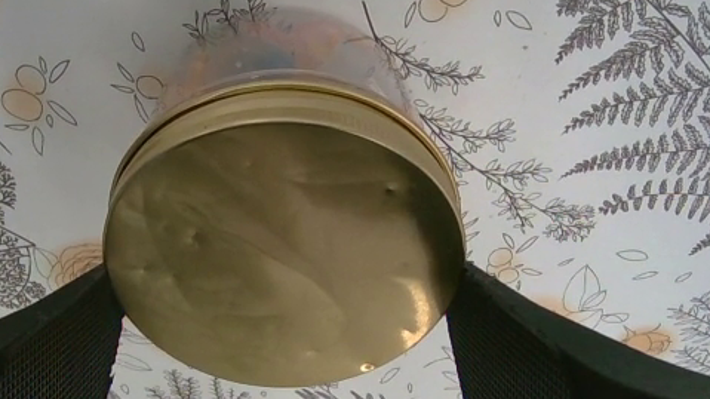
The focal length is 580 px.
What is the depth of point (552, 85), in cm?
17.7
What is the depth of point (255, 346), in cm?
14.2
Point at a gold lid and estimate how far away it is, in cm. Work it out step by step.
Location: (285, 243)
Opposite edges: (105, 235), (461, 235)
Span in the image = 461 - 105 = 356 px
Physical span ≈ 7.6 cm
Distance = focal length * physical span / span in the image = 580 * 7.6 / 356 = 12.4 cm
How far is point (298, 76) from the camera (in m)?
0.12
